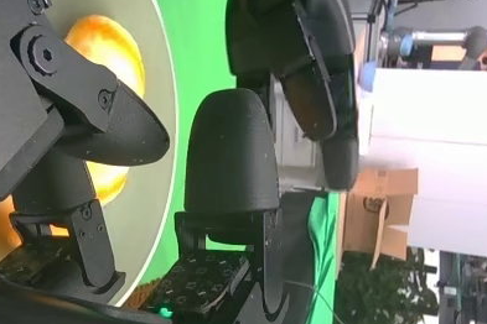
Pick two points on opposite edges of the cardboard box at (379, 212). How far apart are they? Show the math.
Physical size ≈ 47.2 cm
Endpoints: (375, 264), (384, 169)
Apparent size = √((384 - 375)² + (264 - 169)²) = 95 px
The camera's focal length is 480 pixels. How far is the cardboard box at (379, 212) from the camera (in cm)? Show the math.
Depth = focal length · physical size / apparent size = 480 · 47.2 / 95 = 238.5 cm
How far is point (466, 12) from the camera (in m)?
4.00
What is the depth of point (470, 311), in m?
5.66
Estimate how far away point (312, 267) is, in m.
1.19
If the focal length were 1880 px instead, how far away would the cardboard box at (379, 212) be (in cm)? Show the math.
Depth = focal length · physical size / apparent size = 1880 · 47.2 / 95 = 934.1 cm
